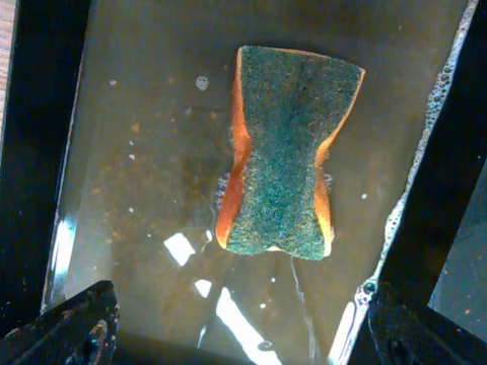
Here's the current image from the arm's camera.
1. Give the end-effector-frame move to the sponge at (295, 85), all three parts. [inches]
right by 0.8 / up by 1.9 / forward by 2.6
